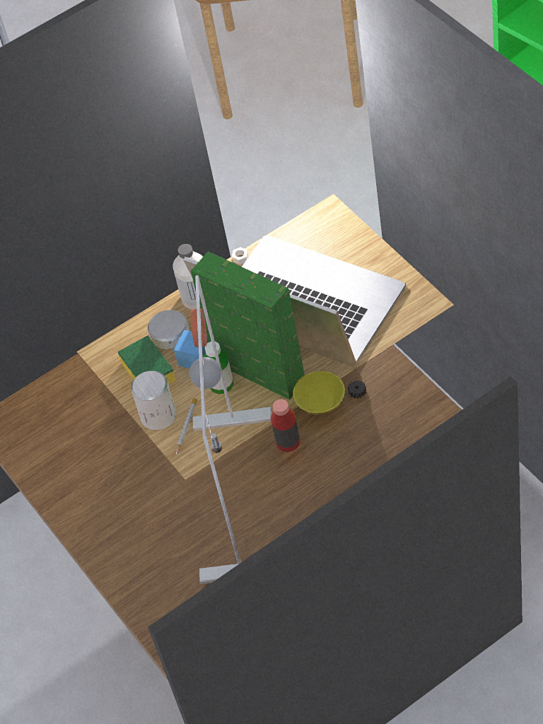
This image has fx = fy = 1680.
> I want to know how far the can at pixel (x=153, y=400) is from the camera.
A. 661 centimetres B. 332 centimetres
B.
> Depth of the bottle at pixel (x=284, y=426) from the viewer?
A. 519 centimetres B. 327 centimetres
B.
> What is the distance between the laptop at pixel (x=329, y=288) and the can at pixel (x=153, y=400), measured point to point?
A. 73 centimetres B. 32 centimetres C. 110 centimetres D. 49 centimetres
D.
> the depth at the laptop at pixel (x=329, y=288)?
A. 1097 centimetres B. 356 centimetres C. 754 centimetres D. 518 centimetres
B.
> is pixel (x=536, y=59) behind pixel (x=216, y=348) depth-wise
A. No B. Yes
B.
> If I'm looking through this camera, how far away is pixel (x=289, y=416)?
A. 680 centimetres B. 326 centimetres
B.
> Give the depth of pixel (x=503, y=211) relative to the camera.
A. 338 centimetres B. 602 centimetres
A.
